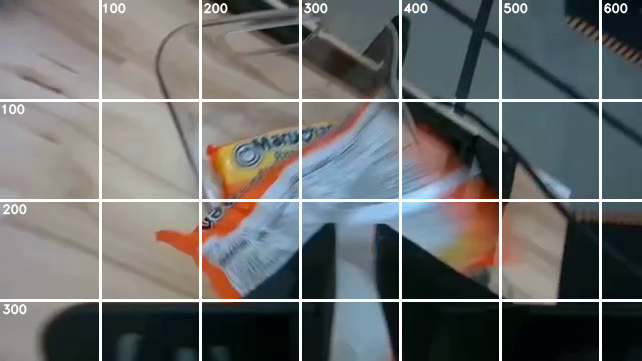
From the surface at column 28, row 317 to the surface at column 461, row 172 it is 350 millimeters.
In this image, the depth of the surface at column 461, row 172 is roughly 318 millimeters.
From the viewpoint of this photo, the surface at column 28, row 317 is 202 millimeters away.
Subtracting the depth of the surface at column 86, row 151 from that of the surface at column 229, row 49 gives 54 millimeters.
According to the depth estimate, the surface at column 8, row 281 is 203 millimeters from the camera.
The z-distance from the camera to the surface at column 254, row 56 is 293 millimeters.
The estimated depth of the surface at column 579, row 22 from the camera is 2070 millimeters.
